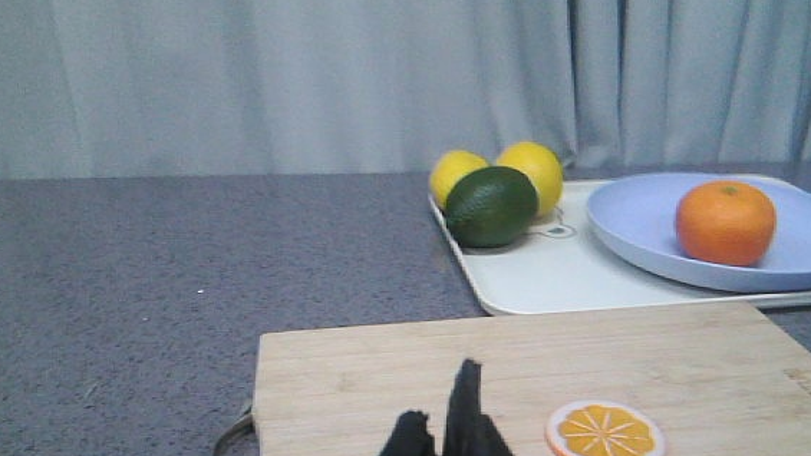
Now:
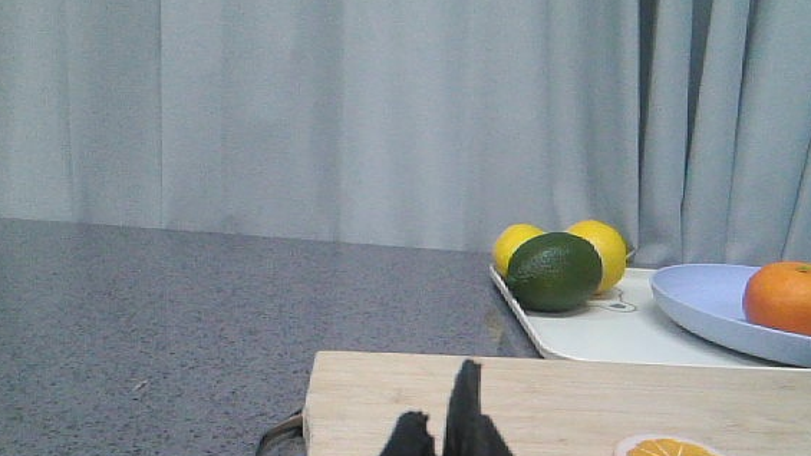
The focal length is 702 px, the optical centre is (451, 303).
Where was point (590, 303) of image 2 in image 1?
[530, 230]
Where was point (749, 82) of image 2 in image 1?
out of view
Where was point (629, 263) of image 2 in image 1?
[568, 172]
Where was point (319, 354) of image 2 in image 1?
[263, 338]
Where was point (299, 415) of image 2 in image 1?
[249, 414]
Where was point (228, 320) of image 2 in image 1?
[169, 292]
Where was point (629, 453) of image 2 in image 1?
[559, 427]
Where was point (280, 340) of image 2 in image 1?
[224, 313]
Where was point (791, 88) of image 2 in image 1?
out of view
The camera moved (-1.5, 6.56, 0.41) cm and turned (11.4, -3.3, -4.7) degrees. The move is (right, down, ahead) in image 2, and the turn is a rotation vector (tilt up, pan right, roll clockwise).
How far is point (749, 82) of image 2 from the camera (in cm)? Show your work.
In image 1: out of view, so can't triangulate
Estimated depth ≈ 78.6 cm
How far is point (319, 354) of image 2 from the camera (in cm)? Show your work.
In image 1: (263, 338)
Lens distortion: small
Without the rotation = (263, 338) rotated by (-11.4, 3.3, 4.7) degrees = (293, 465)
Shift in y = 465 − 354 = 111 px
Pixels from centre = 465 − 303 = 162 px
Depth = (focal length × move down − pixels from centre × move ahead) ÷ shift = (702 × 6.56 − 162 × 0.41) ÷ 111 = (4605.12 − 66.42) ÷ 111 = 4538.7 ÷ 111 = 40.9 cm
